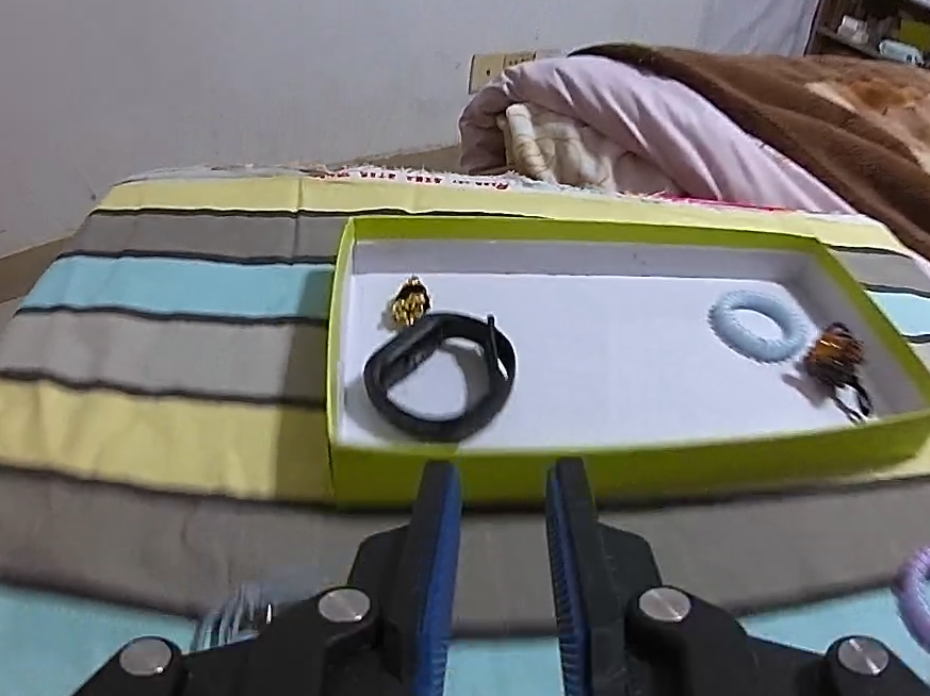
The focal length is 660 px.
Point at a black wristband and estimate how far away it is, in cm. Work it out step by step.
Pixel: (411, 348)
Endpoints: (406, 328), (482, 428)
Span in pixels = √((482 − 406)² + (428 − 328)²) = 126 px
Real span ≈ 5.4 cm
Distance = focal length × real span ÷ span in pixels = 660 × 5.4 ÷ 126 = 28.3 cm
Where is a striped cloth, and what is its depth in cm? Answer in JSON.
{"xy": [133, 459], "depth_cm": 22.2}
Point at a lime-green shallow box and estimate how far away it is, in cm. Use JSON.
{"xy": [630, 382], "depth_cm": 29.5}
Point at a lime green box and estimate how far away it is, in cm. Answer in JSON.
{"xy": [370, 468], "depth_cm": 21.3}
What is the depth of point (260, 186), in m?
0.397
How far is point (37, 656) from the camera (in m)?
0.150
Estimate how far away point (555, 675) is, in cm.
18.3
